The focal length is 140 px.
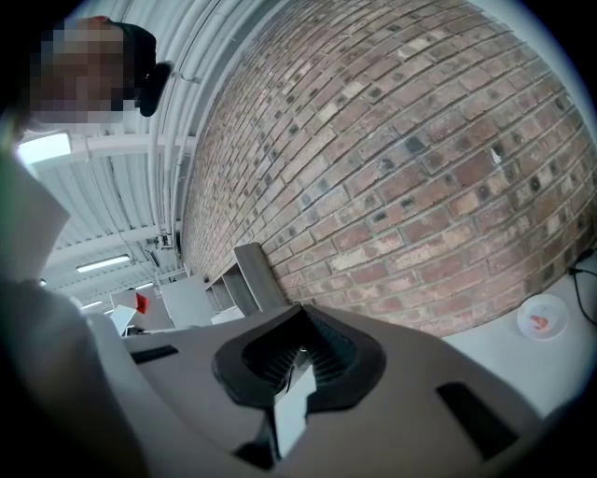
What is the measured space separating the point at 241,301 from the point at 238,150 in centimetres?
80.0

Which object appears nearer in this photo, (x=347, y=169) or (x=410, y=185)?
(x=410, y=185)

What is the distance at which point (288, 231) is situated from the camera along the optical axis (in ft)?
1.73

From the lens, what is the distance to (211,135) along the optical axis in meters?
0.82

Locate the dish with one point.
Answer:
(543, 317)

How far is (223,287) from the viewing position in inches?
35.93

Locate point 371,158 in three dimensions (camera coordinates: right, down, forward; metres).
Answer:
(0.172, -0.196, 0.313)

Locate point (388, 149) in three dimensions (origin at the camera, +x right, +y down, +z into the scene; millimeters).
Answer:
(207, -209, 283)

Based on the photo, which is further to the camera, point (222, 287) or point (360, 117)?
point (222, 287)

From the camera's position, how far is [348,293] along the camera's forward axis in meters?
0.43

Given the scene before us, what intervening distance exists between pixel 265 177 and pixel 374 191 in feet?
1.38

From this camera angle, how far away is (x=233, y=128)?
0.63m

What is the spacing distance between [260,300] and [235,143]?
2.591 feet

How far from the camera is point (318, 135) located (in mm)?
379

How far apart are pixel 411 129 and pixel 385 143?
0.07 meters

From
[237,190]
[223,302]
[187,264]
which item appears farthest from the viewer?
[187,264]

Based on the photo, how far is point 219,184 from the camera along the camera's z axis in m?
0.82

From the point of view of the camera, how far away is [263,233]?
0.63m
